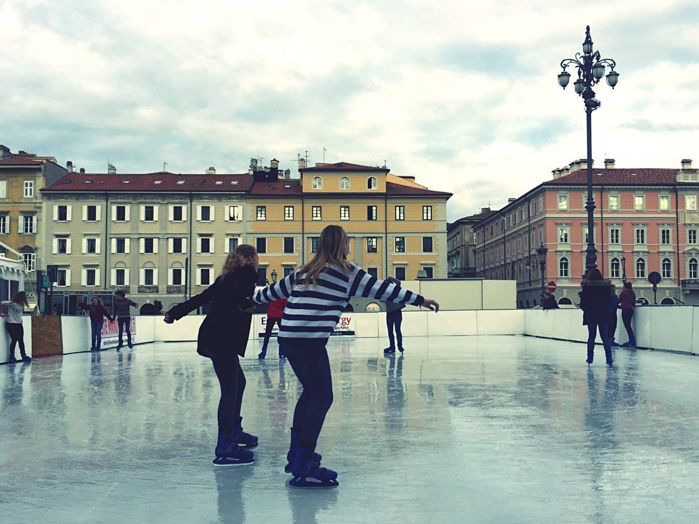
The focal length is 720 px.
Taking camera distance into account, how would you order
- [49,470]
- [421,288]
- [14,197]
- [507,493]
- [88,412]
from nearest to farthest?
[507,493]
[49,470]
[88,412]
[421,288]
[14,197]

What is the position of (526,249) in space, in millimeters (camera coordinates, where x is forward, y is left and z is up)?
(74163, -18394, 1309)

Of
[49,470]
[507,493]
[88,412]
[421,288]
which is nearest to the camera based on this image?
[507,493]

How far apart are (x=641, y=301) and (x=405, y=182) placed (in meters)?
27.0

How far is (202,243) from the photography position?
64.3 m

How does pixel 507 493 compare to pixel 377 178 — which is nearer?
pixel 507 493

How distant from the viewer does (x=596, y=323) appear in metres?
12.9

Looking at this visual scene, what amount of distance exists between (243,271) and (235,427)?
4.14 feet

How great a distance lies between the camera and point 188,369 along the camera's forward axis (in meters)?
13.3

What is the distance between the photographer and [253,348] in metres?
21.5

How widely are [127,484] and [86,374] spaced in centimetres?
884

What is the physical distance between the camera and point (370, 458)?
5.31 m

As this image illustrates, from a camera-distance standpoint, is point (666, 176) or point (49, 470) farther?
point (666, 176)

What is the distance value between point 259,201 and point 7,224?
22294 millimetres

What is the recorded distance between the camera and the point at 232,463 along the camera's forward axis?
5138 millimetres

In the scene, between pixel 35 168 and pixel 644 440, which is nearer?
pixel 644 440

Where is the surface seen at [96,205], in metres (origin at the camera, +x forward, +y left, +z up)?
(64.18, 22.51, 4.99)

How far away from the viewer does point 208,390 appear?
32.1ft

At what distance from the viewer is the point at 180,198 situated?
64549mm

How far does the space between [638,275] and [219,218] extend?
39.7 meters

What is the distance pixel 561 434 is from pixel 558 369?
6677 mm

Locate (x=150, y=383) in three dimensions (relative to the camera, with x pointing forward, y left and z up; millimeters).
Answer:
(10868, 3005, -1836)

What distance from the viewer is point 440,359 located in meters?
15.0
